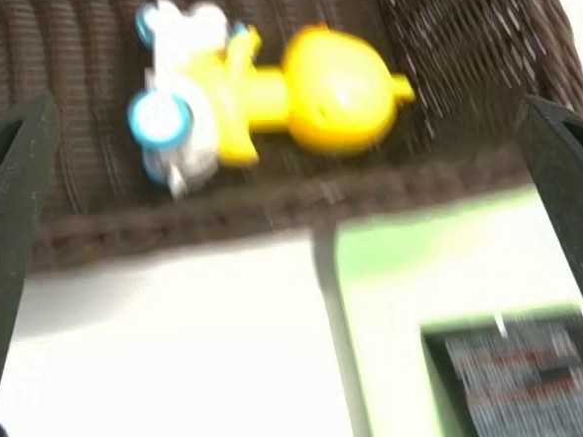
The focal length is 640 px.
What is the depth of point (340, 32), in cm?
35.4
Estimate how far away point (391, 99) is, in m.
0.288
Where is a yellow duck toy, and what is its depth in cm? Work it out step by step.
Position in the image: (326, 96)
Endpoints: (293, 38), (306, 149)
Apparent size = sqrt((306 - 293)**2 + (149 - 38)**2) = 112 px
True size ~ 5.1 cm
Depth = focal length * true size / apparent size = 640 * 5.1 / 112 = 29.1 cm
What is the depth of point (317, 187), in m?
0.226
